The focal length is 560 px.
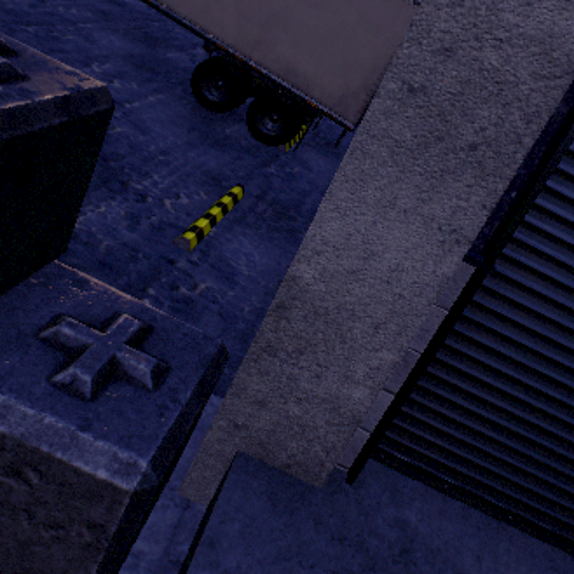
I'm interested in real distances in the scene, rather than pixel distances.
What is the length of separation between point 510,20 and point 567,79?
1.11 feet

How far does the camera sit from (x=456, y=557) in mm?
3268

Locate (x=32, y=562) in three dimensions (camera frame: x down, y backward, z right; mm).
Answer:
(1085, -2679, -1013)

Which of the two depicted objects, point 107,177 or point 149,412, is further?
point 107,177

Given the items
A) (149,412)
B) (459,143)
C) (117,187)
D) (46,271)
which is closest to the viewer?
(459,143)

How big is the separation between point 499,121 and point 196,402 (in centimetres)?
186

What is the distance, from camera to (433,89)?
7.11 ft

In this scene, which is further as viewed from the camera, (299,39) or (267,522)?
(299,39)

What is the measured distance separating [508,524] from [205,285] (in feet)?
13.4

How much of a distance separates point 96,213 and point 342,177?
4925 mm

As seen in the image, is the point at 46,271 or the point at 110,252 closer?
the point at 46,271

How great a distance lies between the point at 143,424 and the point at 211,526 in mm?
687

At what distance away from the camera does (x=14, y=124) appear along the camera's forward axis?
6.79 feet

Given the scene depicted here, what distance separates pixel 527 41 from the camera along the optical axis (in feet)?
6.55

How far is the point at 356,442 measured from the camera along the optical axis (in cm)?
334

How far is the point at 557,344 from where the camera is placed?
299 cm

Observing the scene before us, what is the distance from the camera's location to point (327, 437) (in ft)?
10.2

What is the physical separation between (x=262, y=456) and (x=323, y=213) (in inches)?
57.3

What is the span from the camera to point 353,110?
33.8ft

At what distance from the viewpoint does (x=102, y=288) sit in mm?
3090

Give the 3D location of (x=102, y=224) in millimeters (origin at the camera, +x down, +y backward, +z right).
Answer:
(-773, -6611, -2051)

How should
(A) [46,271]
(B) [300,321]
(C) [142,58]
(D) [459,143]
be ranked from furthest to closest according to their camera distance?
(C) [142,58], (A) [46,271], (B) [300,321], (D) [459,143]

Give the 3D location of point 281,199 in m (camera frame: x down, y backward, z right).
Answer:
(-1.53, -9.41, -0.06)
